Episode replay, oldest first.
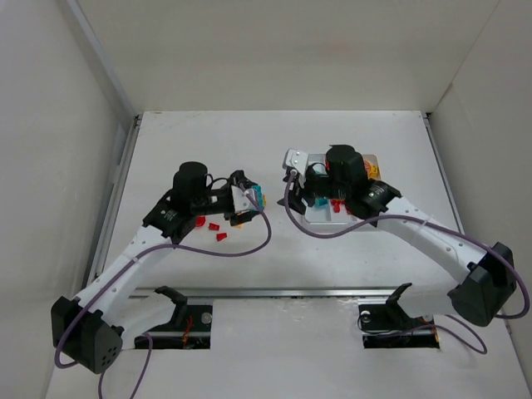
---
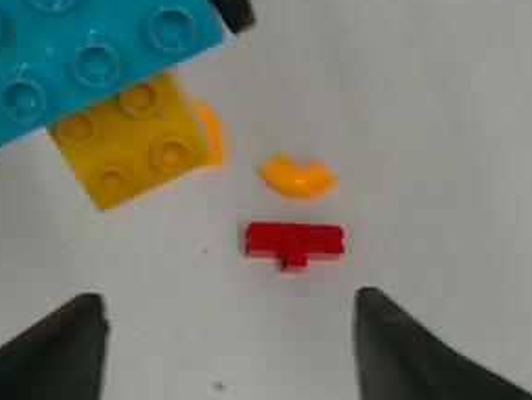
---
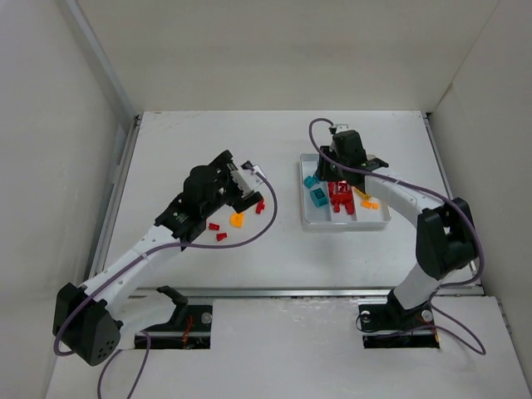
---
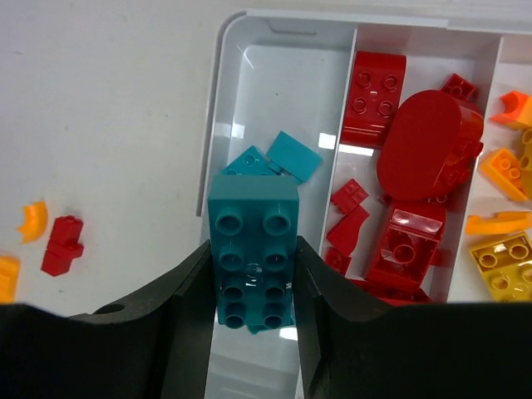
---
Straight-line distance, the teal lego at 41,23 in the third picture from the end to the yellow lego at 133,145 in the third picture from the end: 3.4 cm.
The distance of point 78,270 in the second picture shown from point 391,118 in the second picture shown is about 20.1 cm.
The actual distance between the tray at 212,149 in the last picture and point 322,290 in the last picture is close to 14.8 cm.
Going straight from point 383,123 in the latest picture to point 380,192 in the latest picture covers 4.8 cm.
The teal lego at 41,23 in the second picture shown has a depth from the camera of 13.9 cm.
